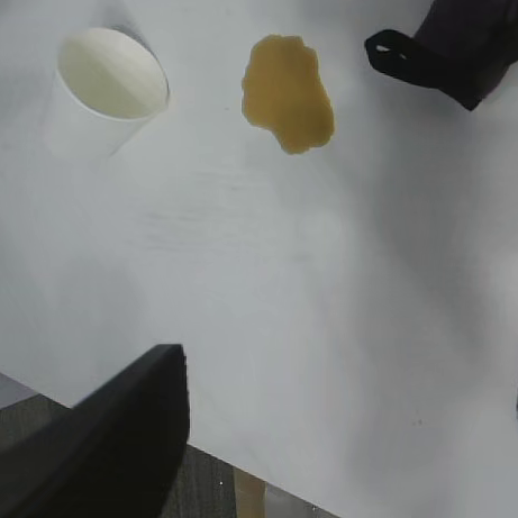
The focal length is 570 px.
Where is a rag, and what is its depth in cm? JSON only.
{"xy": [469, 29], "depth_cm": 24.3}
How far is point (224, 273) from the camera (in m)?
0.392
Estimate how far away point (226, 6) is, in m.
0.357
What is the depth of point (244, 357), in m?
0.391
